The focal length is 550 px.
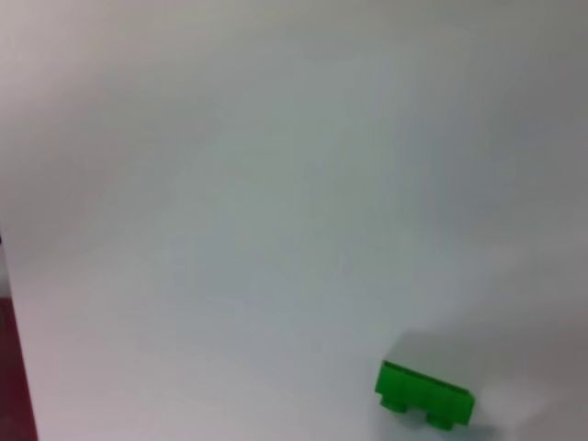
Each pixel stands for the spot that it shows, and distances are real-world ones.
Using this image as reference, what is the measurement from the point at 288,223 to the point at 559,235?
0.323ft

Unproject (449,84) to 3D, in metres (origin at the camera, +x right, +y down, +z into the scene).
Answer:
(0.057, -0.053, 0.213)

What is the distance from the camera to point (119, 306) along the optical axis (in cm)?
22.2

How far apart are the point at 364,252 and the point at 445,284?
31 mm

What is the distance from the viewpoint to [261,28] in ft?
0.749

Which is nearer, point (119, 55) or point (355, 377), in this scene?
point (355, 377)

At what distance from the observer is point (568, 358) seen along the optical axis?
0.194 m

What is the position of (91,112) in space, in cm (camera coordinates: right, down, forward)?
(-8.7, -4.6, 23.5)

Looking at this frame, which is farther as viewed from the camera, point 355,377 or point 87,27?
point 87,27

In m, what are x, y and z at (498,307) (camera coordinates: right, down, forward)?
(0.071, 0.030, 0.200)

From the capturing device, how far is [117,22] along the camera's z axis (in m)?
0.239

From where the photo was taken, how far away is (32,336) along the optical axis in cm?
22.6

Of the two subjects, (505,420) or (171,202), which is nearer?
(505,420)

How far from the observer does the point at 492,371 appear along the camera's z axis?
0.647 feet

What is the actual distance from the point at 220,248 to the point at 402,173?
0.250ft

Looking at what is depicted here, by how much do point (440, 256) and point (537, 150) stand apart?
0.052 m

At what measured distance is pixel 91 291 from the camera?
0.224 meters

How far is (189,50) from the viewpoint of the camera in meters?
0.232

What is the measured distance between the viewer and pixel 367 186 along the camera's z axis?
21.3 cm

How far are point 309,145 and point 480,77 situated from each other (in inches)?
2.73

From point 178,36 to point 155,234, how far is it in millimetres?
84
